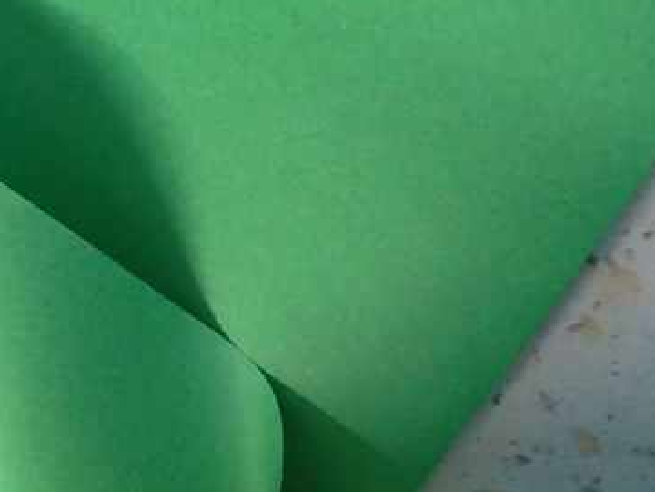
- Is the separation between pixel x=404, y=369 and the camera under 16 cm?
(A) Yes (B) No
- A
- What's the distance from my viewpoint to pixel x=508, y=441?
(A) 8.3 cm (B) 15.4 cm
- A
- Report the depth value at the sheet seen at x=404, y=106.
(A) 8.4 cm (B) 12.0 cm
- A
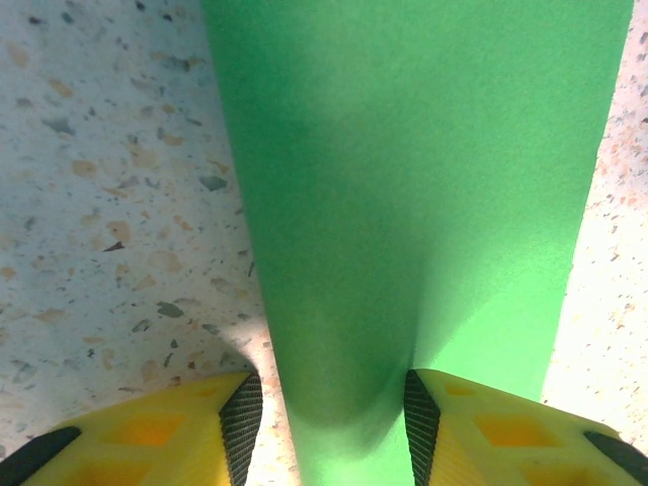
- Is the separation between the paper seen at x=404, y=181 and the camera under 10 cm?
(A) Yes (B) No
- A
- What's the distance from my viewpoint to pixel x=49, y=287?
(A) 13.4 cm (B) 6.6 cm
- B
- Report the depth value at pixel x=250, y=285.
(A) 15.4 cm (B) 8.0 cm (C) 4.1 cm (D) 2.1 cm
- B
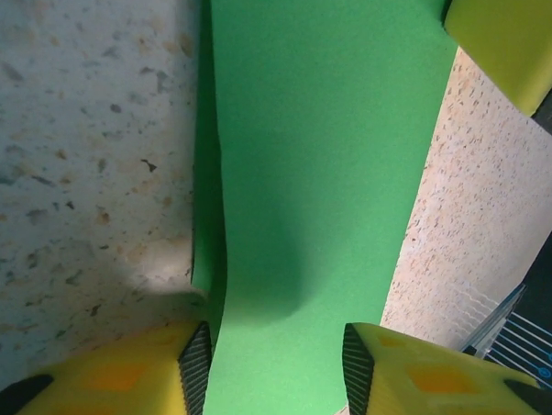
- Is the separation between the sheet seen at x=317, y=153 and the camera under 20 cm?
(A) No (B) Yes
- B
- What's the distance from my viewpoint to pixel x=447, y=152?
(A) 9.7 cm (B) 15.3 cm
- B
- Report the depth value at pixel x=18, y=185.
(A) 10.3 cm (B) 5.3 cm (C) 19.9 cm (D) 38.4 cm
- B
